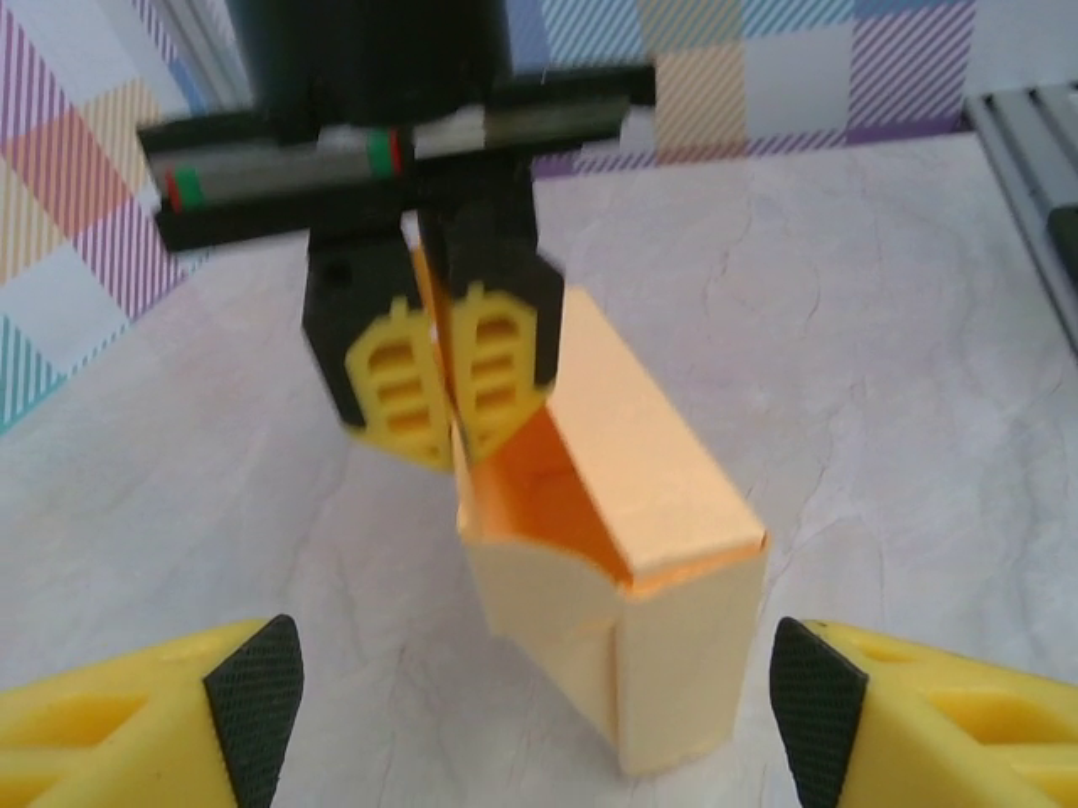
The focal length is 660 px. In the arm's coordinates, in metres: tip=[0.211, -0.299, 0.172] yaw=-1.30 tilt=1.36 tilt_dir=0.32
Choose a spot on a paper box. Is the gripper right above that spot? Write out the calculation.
Paper box: at (634, 556)
Going straight down, the gripper lands: below the picture
Error right in the picture ≈ 0.014 m
Error up in the picture ≈ 0.051 m
Picture right, in the arm's axes = (cos(yaw), sin(yaw)) = (cos(-1.30), sin(-1.30)) = (0.267, -0.964)
Picture up, in the arm's axes = (-sin(yaw), cos(yaw)) = (0.964, 0.267)
Move = error right · picture right + error up · picture up = 0.014 · (0.267, -0.964) + 0.051 · (0.964, 0.267) = (0.053, 0.000) m
Target = tip + move = (0.211, -0.299) + (0.053, 0.000) = (0.264, -0.299) m
Distance to move = √(0.053² + 0.000²) = 0.053 m
Lined up (within 0.02 m)? 0.053 ≥ 0.02, so no
